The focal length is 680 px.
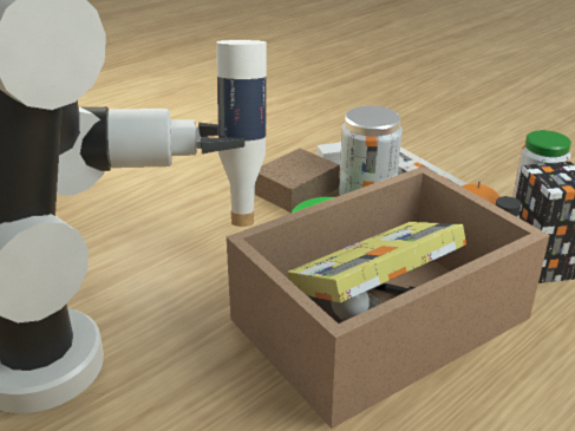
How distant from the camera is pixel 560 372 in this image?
0.753 m

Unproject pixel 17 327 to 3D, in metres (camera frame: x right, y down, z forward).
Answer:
(-0.267, 0.111, 0.674)

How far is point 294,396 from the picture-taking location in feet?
2.371

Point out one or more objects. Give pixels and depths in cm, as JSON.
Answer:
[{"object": "bottle", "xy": [242, 119], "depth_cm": 82.1}, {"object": "box", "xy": [296, 178], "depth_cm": 103.6}]

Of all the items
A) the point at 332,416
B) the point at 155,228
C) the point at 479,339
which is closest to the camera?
the point at 332,416

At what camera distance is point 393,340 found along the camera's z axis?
2.230ft

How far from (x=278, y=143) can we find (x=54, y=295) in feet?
2.123

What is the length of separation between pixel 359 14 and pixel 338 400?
1494mm

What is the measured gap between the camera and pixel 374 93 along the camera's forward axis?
144.0 cm

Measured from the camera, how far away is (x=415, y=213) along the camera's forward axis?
919 millimetres

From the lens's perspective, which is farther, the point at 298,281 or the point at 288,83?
the point at 288,83

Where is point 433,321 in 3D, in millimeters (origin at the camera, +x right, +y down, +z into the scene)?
(151, 109, 707)

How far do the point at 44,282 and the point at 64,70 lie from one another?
0.668ft

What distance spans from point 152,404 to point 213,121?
0.718 metres

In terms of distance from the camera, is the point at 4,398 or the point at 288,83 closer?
the point at 4,398

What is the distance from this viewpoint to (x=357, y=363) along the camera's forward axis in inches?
26.00

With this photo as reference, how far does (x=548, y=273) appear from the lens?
880 mm

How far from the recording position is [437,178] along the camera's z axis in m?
0.876
